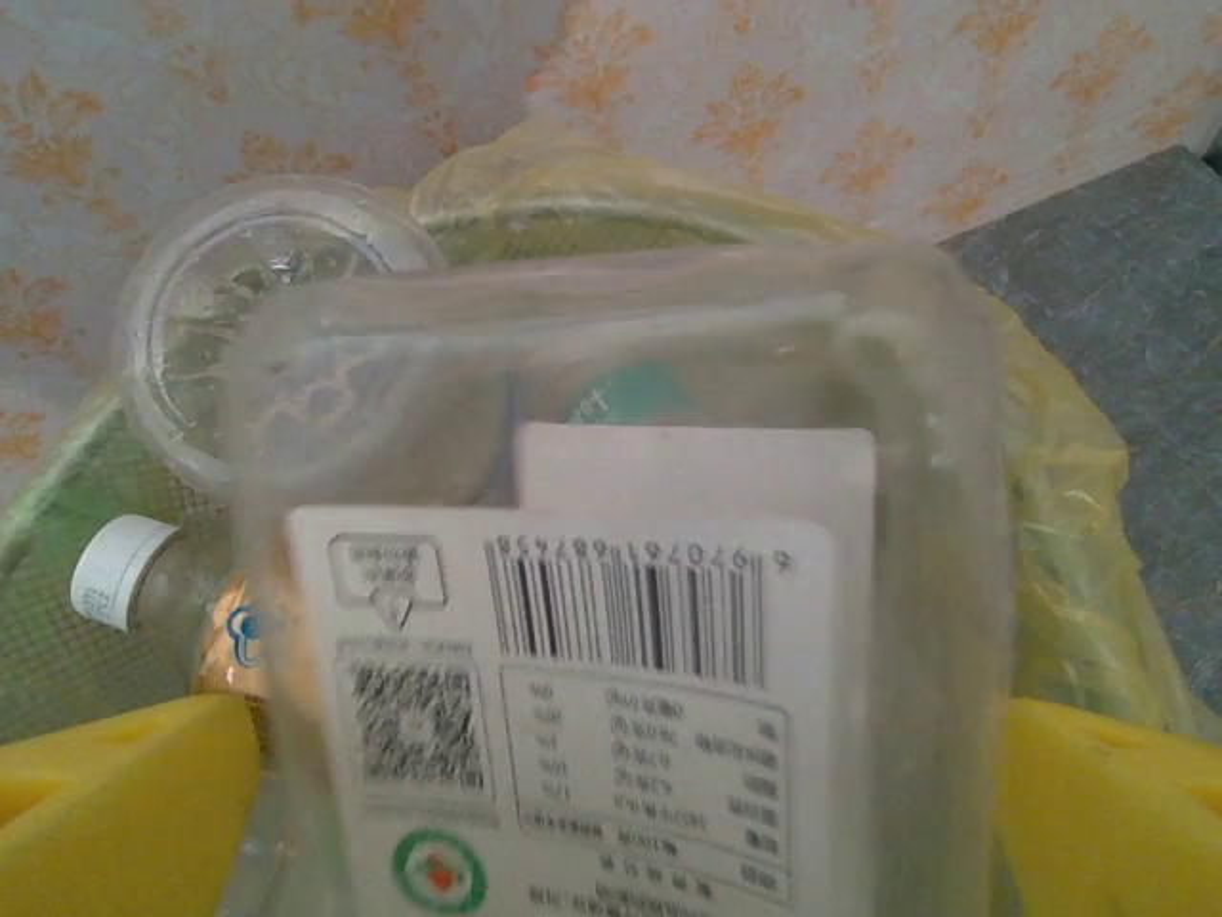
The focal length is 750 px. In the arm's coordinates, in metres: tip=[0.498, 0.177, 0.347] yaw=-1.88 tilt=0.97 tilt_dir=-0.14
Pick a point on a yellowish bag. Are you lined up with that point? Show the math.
Yellowish bag: pixel (1070, 497)
Where the gripper would land if lowered vertically: (779, 825)
Gap right in the image ≈ 0.073 m
Gap up in the image ≈ 0.043 m
Image right, in the arm's axes = (cos(yaw), sin(yaw)) = (cos(-1.88), sin(-1.88)) = (-0.304, -0.953)
Image up, in the arm's axes = (-sin(yaw), cos(yaw)) = (0.953, -0.304)
Move = gap right × image right + gap up × image up = 0.073 × (-0.304, -0.953) + 0.043 × (0.953, -0.304) = (0.019, -0.083) m
Target = tip + move = (0.498, 0.177) + (0.019, -0.083) = (0.517, 0.094) m
Length of the move = √(0.019² + (-0.083)²) = 0.085 m
Lined up (within 0.02 m)? 0.085 ≥ 0.02, so no
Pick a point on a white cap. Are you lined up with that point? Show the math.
White cap: pixel (119, 568)
Where the gripper would land if lowered vertically: (779, 825)
Gap right in the image ≈ -0.145 m
Gap up in the image ≈ 0.051 m
Image right, in the arm's axes = (cos(yaw), sin(yaw)) = (cos(-1.88), sin(-1.88)) = (-0.304, -0.953)
Image up, in the arm's axes = (-sin(yaw), cos(yaw)) = (0.953, -0.304)
Move = gap right × image right + gap up × image up = -0.145 × (-0.304, -0.953) + 0.051 × (0.953, -0.304) = (0.093, 0.123) m
Target = tip + move = (0.498, 0.177) + (0.093, 0.123) = (0.591, 0.300) m
Length of the move = √(0.093² + 0.123²) = 0.154 m
Lined up (within 0.02 m)? 0.154 ≥ 0.02, so no
